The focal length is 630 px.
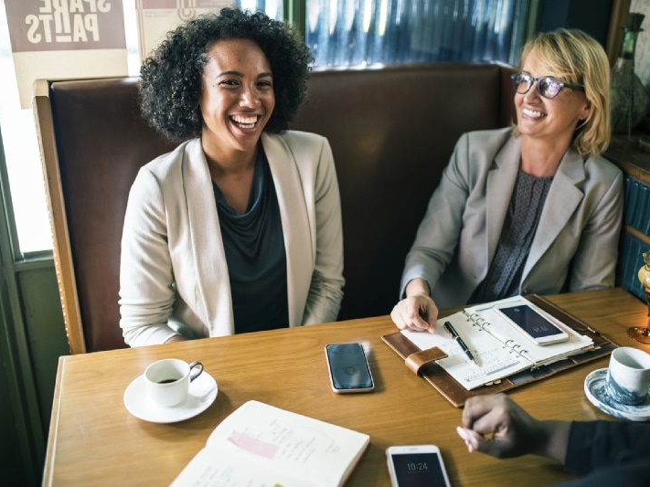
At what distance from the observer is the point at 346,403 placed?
1222 millimetres

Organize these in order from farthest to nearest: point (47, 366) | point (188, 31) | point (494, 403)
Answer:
point (47, 366)
point (188, 31)
point (494, 403)

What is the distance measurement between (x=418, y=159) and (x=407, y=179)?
8 centimetres

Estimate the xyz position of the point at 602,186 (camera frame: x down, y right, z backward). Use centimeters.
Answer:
(-16, 78, -175)

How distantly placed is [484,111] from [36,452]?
1.95 meters

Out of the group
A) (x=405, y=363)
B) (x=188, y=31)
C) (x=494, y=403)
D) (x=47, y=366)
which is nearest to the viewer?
(x=494, y=403)

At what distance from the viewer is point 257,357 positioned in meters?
1.36

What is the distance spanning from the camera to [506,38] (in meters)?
2.39

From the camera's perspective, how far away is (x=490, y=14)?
2.34 m

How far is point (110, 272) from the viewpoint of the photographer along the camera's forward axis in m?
1.86

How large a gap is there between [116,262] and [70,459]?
848mm

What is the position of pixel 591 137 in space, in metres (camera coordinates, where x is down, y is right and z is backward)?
(-0.30, 0.76, -1.77)

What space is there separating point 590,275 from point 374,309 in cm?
78

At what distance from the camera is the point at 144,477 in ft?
3.43

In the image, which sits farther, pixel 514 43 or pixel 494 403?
pixel 514 43

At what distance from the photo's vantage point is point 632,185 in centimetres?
174

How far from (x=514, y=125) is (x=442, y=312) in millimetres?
725

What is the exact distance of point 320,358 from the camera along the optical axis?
1357 mm

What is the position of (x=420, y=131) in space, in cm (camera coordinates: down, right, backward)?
(-39, 33, -215)

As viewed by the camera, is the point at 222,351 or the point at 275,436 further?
the point at 222,351

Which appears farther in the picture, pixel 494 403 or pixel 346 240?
pixel 346 240

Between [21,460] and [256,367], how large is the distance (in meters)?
1.29

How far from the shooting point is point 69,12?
1.89m
